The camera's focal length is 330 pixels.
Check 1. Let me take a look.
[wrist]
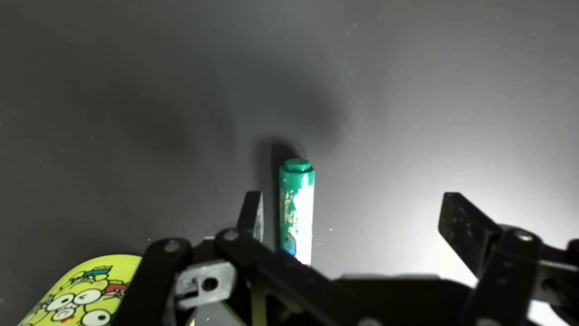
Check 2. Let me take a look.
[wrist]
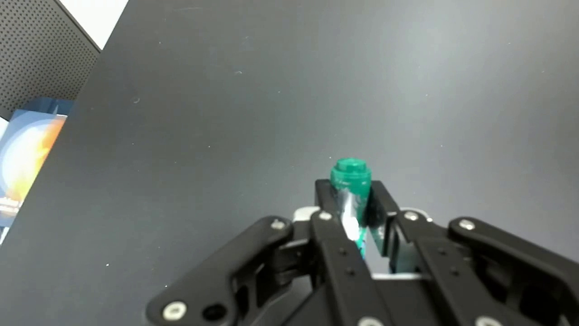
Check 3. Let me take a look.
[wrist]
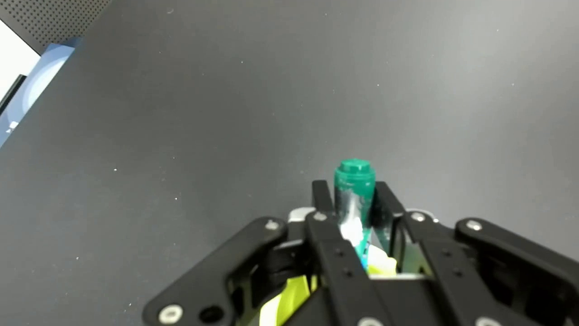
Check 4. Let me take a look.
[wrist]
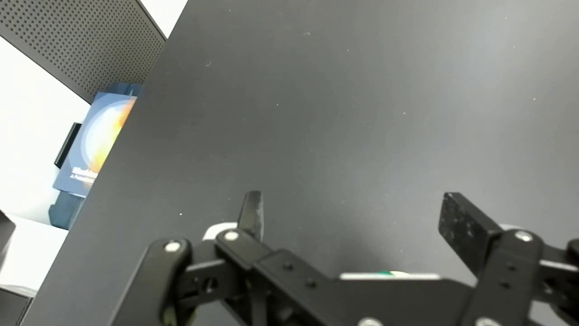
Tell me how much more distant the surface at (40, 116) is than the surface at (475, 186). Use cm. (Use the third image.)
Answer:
Estimated 6.5 centimeters.
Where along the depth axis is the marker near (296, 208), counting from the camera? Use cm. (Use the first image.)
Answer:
Depth: 17.9 centimeters.
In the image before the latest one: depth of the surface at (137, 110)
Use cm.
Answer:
Close to 35.0 centimeters.
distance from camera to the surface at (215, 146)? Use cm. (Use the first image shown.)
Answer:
Approximately 18.4 centimeters.
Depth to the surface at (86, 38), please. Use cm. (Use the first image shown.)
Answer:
Its depth is about 16.3 centimeters.
